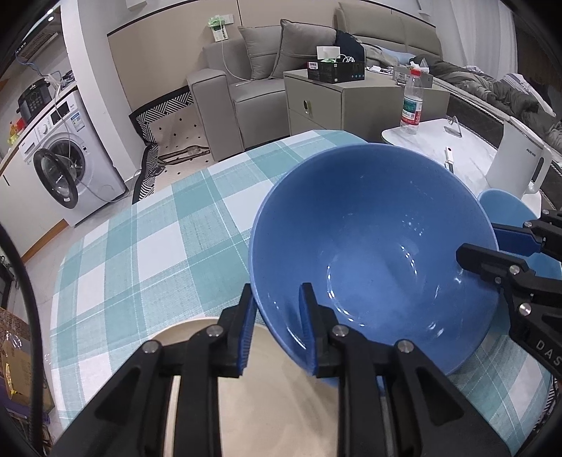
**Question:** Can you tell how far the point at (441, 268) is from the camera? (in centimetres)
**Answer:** 14.0 centimetres

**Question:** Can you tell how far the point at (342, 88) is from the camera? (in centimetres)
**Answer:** 51.1 centimetres

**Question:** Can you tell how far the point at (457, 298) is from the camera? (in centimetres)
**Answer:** 11.2 centimetres

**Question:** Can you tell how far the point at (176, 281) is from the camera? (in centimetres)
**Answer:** 23.0 centimetres

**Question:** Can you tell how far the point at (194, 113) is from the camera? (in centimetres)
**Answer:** 151.2 centimetres

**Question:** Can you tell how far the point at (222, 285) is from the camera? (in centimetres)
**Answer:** 22.2 centimetres

